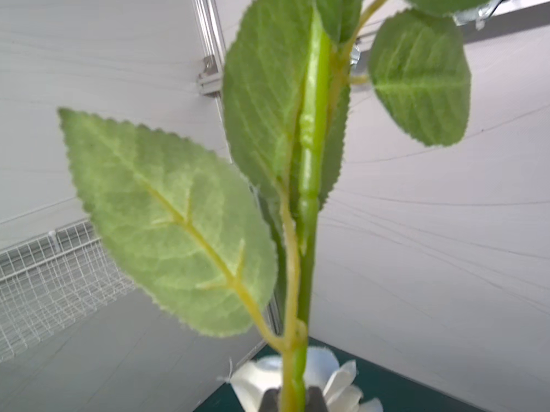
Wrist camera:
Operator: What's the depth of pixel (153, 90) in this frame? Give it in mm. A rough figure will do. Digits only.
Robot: 696
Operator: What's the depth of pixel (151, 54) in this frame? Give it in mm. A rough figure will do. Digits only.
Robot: 689
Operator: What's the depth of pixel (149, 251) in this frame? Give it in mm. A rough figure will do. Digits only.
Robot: 73
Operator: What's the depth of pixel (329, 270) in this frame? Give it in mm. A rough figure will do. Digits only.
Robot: 747
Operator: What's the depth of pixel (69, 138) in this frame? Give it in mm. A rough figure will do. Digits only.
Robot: 74
